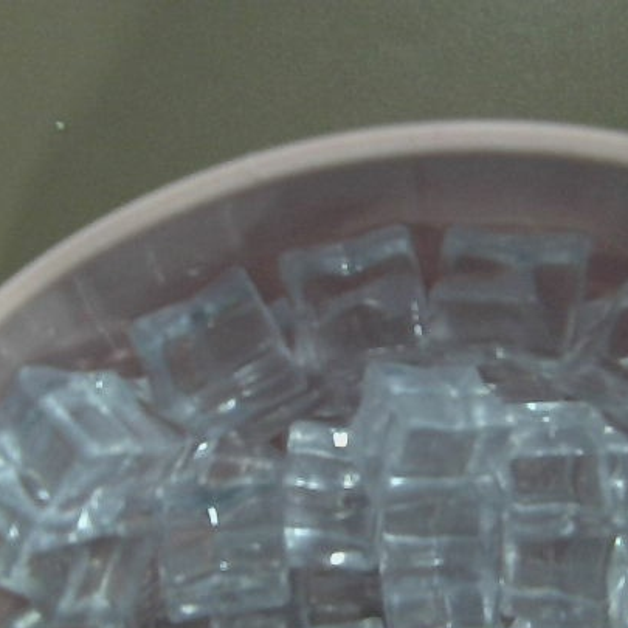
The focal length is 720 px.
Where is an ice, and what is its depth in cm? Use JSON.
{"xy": [217, 399], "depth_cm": 14.2}
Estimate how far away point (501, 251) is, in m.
0.14
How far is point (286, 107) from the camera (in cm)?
18.3
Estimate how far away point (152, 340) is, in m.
0.14
